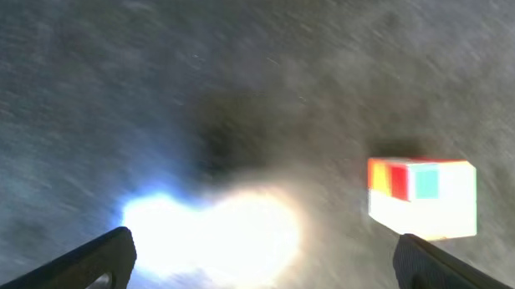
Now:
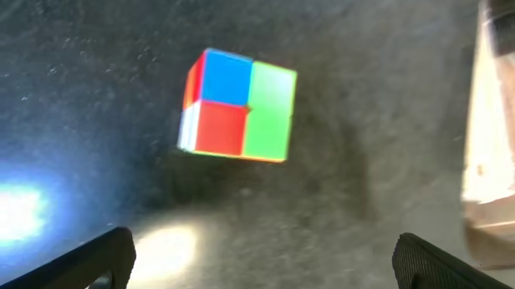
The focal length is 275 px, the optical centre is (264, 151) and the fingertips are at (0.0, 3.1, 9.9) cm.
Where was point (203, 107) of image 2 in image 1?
[411, 206]
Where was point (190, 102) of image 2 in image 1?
[384, 191]
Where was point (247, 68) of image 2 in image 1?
[436, 173]
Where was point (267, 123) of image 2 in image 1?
[457, 209]
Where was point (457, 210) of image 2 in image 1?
out of view
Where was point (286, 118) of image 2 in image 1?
[472, 202]
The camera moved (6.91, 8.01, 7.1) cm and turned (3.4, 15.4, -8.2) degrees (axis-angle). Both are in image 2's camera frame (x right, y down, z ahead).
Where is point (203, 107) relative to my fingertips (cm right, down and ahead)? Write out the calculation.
Same point in image 1: (411, 206)
Lens distortion: small
Corrected for the turn = (411, 206) rotated by (-3.4, -15.4, 8.2) degrees = (318, 231)
Shift in y = 231 − 107 = 124 px
Pixels from centre = 231 − 151 = 80 px
Depth = (focal length × move down − pixels from centre × move ahead) ÷ shift = (275 × 8.01 − 80 × 7.1) ÷ 124 = (2202.75 − 568) ÷ 124 = 1634.75 ÷ 124 = 13.2 cm
Right of the camera = (x − centre x) × depth ÷ focal length = (203 − 264) × 13.2 ÷ 275 = -2.9 cm
Down from the camera = (y − centre y) × depth ÷ focal length = (107 − 151) × 13.2 ÷ 275 = -2.1 cm
Offset = (right, down, depth) − fingertips = (-2.9, -2.1, 13.2) − (0.0, 3.1, 9.9) = (-2.9, -5.2, 3.3) cm
Would closing now pinch that exact spot? no
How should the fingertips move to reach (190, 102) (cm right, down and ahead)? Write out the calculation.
Same point in image 1: (384, 191)
Lens distortion: small
Corrected for the turn = (384, 191) rotated by (-3.4, -15.4, 8.2) degrees = (297, 215)
Shift in y = 215 − 102 = 113 px
Pixels from centre = 215 − 151 = 64 px
Depth = (focal length × move down − pixels from centre × move ahead) ÷ shift = (275 × 8.01 − 64 × 7.1) ÷ 113 = (2202.75 − 454.4) ÷ 113 = 1748.35 ÷ 113 = 15.5 cm
Right of the camera = (x − centre x) × depth ÷ focal length = (190 − 264) × 15.5 ÷ 275 = -4.2 cm
Down from the camera = (y − centre y) × depth ÷ focal length = (102 − 151) × 15.5 ÷ 275 = -2.8 cm
Offset = (right, down, depth) − fingertips = (-4.2, -2.8, 15.5) − (0.0, 3.1, 9.9) = (-4.2, -5.9, 5.6) cm
Would closing now pinch that exact spot? no
